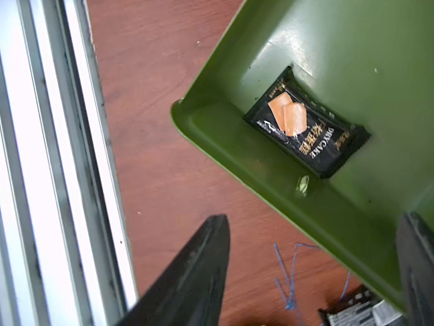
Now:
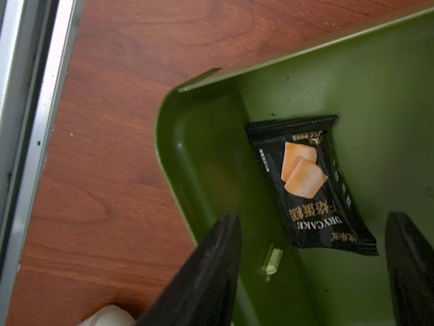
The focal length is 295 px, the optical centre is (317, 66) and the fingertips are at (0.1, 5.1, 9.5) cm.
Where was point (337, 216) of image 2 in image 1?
[329, 127]
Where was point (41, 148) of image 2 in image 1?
[124, 240]
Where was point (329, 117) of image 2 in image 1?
[286, 70]
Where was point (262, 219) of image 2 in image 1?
[287, 169]
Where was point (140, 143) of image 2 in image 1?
[188, 189]
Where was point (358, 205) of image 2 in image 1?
[340, 114]
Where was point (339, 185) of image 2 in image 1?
[319, 108]
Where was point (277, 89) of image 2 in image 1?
[246, 80]
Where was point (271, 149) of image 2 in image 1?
[263, 115]
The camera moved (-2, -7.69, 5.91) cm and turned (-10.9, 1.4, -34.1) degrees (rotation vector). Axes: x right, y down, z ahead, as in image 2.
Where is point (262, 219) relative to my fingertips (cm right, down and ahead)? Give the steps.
Same point in image 1: (287, 169)
Lens distortion: small
With the camera's turn undone = (287, 169) rotated by (10.9, -1.4, 34.1) degrees = (246, 78)
Disparity in y = 78 - 219 = -141 px
Pixels from centre = 78 - 66 = 12 px
Depth = (focal length × move down - pixels from centre × move ahead) / disparity = (295 × (-7.69) - 12 × 5.91) / (-141) = (-2268.55 - 70.92) / (-141) = -2339.47 / (-141) = 16.6 cm
Right of the camera ≈ -3.1 cm
Down from the camera ≈ 8.0 cm
From the fingertips = (right, down, depth) - fingertips = (-3.1, 8.0, 16.6) - (0.1, 5.1, 9.5) = (-3.2, 2.9, 7.1) cm
Is that point where the fingertips would close? no
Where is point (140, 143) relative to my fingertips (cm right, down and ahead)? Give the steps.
Same point in image 1: (188, 189)
Lens distortion: small
With the camera's turn undone = (188, 189) rotated by (10.9, -1.4, 34.1) degrees = (154, 40)
Disparity in y = 40 - 143 = -103 px
Pixels from centre = 40 - 66 = -26 px
Depth = (focal length × move down - pixels from centre × move ahead) / disparity = (295 × (-7.69) - (-26) × 5.91) / (-103) = (-2268.55 - (-153.66)) / (-103) = -2114.89 / (-103) = 20.5 cm
Right of the camera ≈ -12.2 cm
Down from the camera ≈ 5.0 cm
From the fingertips = (right, down, depth) - fingertips = (-12.2, 5.0, 20.5) - (0.1, 5.1, 9.5) = (-12.3, -0.1, 11.0) cm
Is that point where the fingertips would close? no
